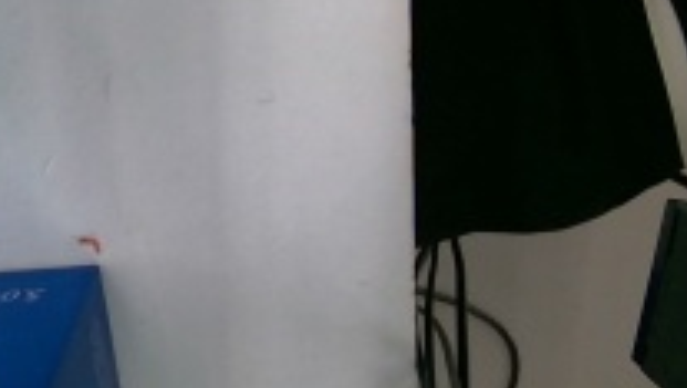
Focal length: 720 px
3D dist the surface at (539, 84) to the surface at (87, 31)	0.246 m
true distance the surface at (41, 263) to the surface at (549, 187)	0.281 m
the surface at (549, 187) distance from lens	0.432 m
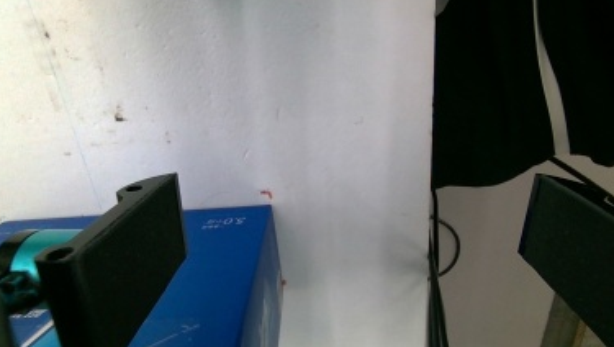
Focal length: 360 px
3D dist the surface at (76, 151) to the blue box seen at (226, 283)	0.191 m
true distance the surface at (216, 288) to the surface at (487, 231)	1.029 m
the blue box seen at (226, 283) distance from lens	0.218 m
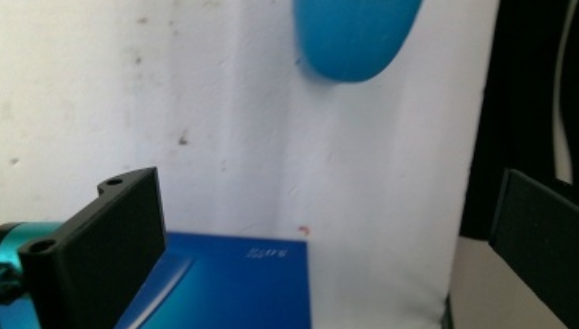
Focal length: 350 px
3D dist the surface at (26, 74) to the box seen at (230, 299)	0.256 m
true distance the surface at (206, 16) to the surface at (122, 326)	0.232 m
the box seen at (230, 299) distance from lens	0.230 m
